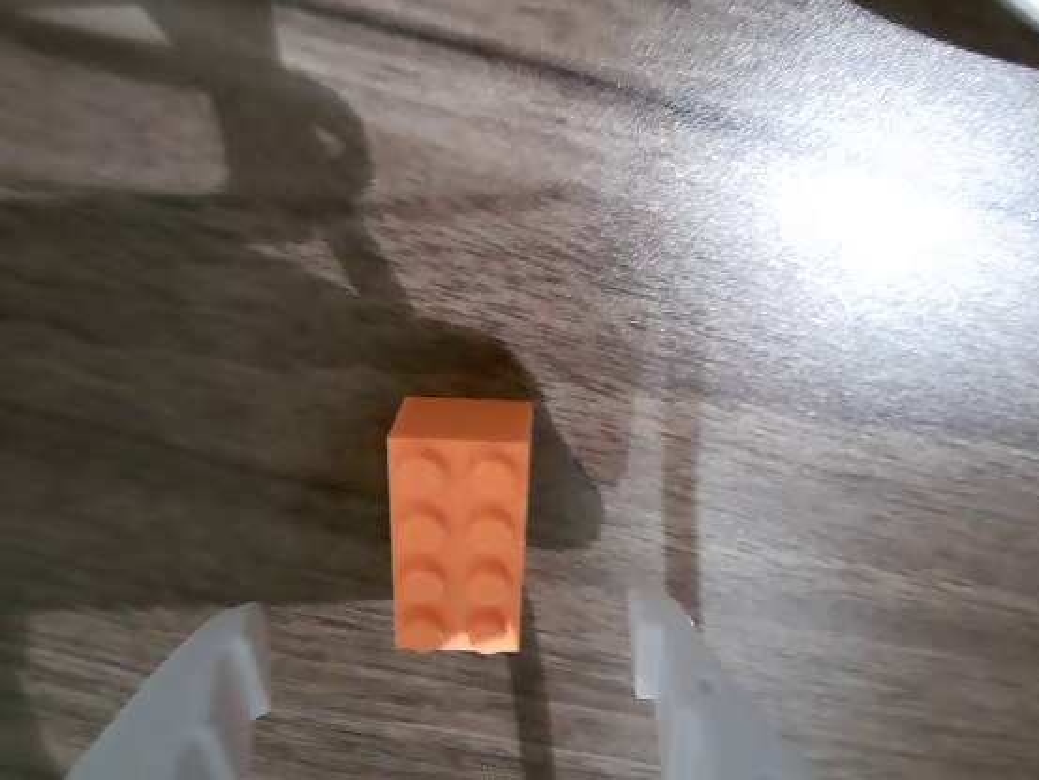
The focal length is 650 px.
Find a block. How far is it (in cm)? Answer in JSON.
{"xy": [457, 452], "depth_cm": 7.2}
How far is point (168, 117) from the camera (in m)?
0.07
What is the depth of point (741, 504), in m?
0.09
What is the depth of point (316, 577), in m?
0.09
